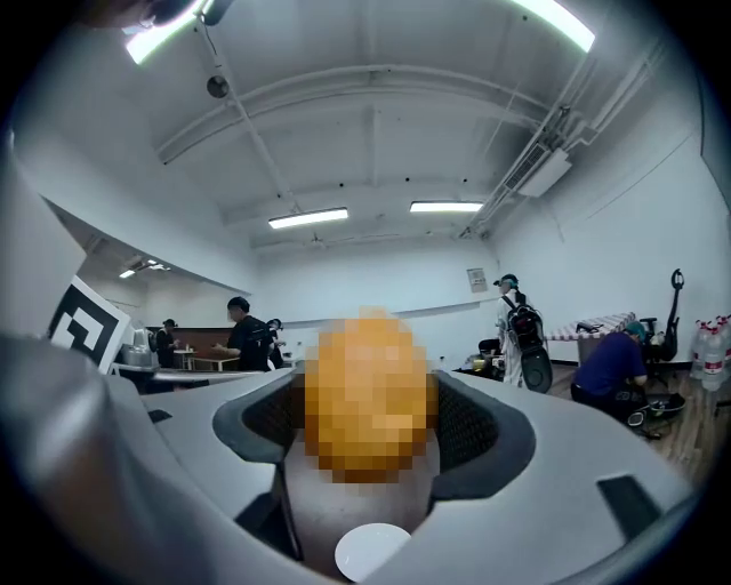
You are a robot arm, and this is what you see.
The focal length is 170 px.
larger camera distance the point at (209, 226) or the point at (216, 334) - The point at (216, 334).
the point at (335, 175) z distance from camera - 260 centimetres.
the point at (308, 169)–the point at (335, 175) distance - 44 centimetres.
